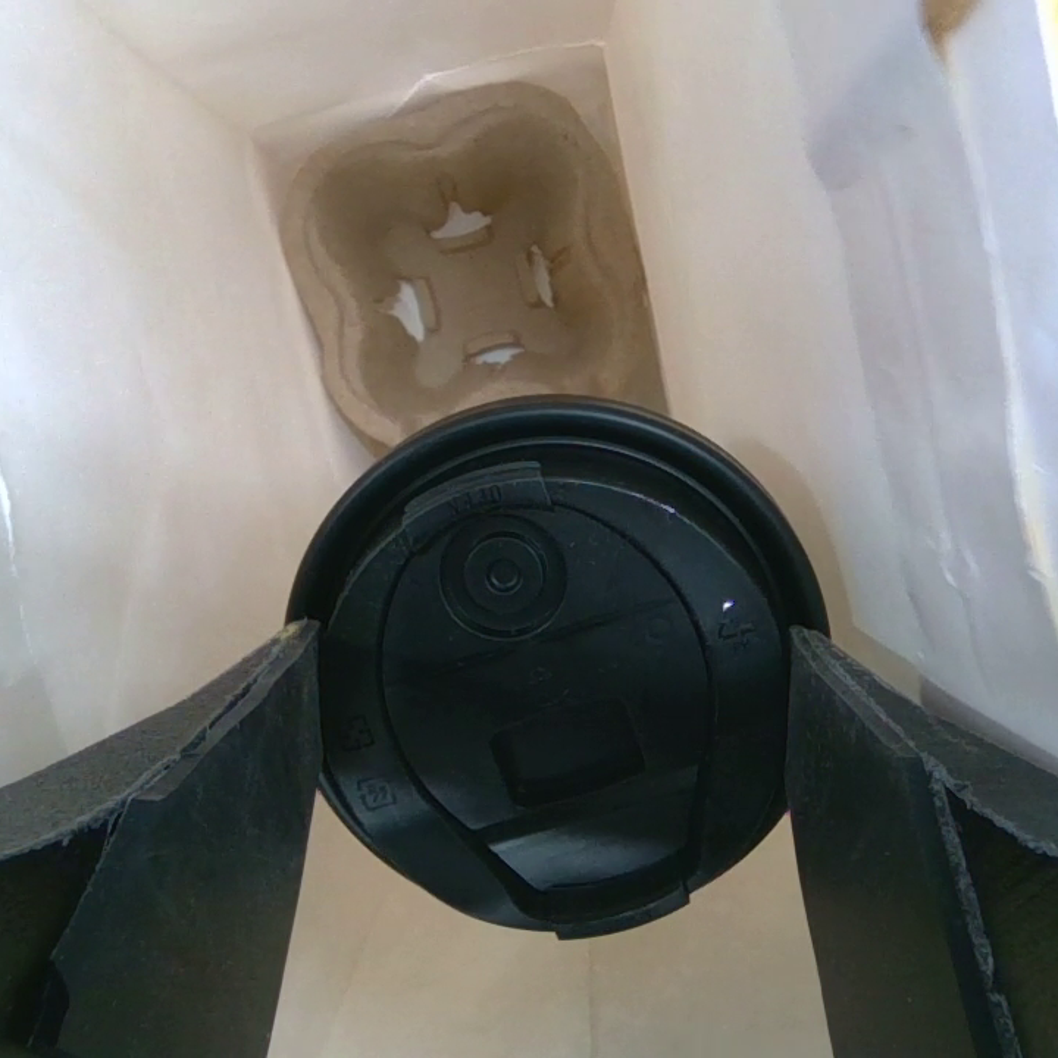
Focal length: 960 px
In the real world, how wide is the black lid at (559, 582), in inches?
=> ~3.0 inches.
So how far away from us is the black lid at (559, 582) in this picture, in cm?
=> ~13.8 centimeters.
